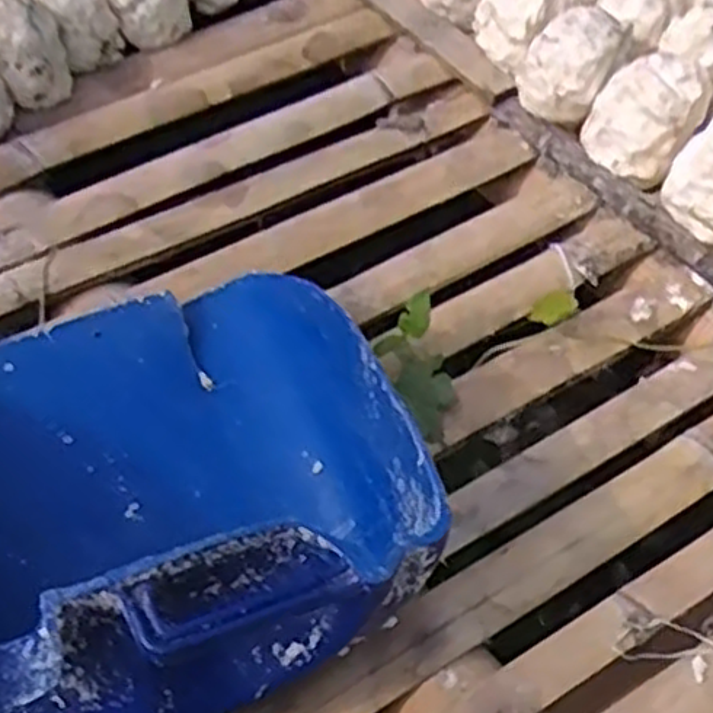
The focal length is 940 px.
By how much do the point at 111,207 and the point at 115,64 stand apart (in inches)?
7.02

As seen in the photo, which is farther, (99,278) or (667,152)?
(667,152)

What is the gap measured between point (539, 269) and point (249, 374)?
0.875 feet

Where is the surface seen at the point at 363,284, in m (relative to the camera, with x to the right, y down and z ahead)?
(0.005, -0.054, 0.759)

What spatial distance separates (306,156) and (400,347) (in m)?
0.24

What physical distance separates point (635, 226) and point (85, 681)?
1.906 ft

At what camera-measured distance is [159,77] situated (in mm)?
892

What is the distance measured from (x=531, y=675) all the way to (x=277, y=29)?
0.66 metres

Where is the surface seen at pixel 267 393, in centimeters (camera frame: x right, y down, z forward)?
(-6.2, 2.8, 65.8)

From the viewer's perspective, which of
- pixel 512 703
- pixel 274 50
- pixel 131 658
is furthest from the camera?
pixel 274 50

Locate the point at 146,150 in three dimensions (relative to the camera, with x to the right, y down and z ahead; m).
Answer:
(-0.178, -0.170, 0.834)

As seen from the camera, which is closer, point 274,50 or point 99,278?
point 99,278

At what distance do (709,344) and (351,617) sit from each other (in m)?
0.42

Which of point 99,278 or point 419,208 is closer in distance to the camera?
point 99,278

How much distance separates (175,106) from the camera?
2.829 ft

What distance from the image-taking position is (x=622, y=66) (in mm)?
828

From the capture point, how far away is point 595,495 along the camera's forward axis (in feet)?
2.13

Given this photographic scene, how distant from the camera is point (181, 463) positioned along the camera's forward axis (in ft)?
2.08

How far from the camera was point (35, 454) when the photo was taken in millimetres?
606

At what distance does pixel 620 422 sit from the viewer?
685mm

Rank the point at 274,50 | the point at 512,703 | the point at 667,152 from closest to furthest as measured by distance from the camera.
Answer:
the point at 512,703 → the point at 667,152 → the point at 274,50

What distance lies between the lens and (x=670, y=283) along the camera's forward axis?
77.4 cm

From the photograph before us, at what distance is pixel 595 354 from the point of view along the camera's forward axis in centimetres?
72.7
